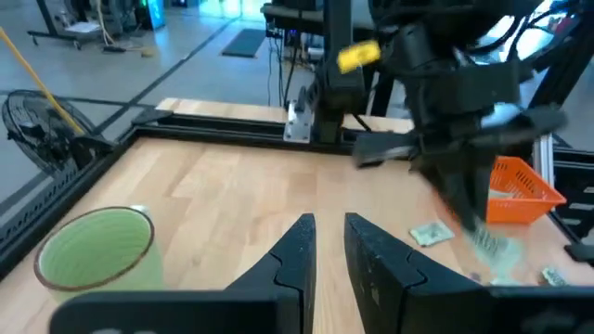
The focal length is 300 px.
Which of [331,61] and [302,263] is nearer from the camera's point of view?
[302,263]

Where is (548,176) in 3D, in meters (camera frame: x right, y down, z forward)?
(0.417, 0.011, 0.497)

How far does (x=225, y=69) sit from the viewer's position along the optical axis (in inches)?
133.46

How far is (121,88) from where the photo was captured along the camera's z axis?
9.316 feet

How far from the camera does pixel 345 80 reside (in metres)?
0.48

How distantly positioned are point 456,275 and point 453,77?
20.4 cm

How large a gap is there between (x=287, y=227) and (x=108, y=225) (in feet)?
0.71

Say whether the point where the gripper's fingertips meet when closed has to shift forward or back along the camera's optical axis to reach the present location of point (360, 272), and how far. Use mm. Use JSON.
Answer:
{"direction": "back", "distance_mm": 23}

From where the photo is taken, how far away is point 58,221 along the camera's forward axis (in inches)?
15.70

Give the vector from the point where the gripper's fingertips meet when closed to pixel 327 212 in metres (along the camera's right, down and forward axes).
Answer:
(0.031, 0.045, 0.340)

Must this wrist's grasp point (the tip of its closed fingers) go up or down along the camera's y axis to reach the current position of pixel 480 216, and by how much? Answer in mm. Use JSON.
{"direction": "down", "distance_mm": 22}

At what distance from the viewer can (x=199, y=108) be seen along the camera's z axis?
0.69m

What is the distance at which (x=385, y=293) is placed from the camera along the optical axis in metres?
0.07

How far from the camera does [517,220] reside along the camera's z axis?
17.72 inches

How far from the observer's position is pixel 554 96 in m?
0.49

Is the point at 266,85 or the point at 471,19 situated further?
the point at 266,85

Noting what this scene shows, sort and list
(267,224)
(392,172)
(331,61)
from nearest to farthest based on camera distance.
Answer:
(267,224) → (331,61) → (392,172)

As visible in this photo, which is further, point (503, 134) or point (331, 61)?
point (331, 61)

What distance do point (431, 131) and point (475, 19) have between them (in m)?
0.09

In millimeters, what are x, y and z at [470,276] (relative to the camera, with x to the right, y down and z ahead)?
(215, 133, 375)

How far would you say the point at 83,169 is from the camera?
46.2 centimetres

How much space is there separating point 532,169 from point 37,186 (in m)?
2.22

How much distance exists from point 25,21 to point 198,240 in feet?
19.10

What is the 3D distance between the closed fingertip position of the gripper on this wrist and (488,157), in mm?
211

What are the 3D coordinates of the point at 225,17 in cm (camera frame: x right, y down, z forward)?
(-126.1, -263.2, 513.6)

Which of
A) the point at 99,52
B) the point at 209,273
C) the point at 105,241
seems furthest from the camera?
the point at 99,52

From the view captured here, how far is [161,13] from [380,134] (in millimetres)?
5520
